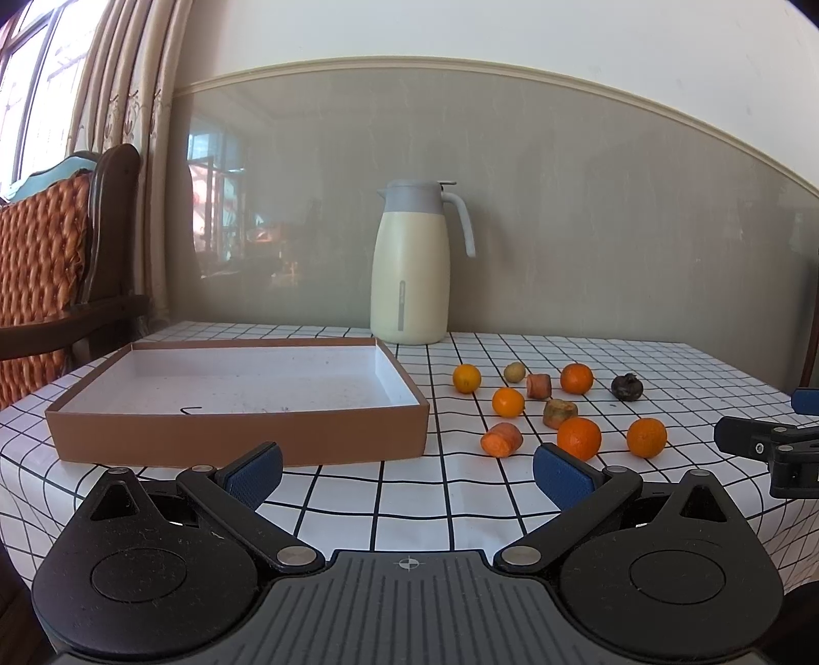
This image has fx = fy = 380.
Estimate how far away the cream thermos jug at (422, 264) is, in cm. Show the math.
Physical size ≈ 27.1 cm
Opposite edges: (417, 344), (429, 181)
Size in pixels = √((429 − 417)² + (344 − 181)²) = 163 px
Depth = focal length × physical size / size in pixels = 380 × 27.1 / 163 = 63.2 cm
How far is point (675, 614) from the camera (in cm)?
3.7
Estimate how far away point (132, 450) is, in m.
0.24
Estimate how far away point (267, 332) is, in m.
0.68
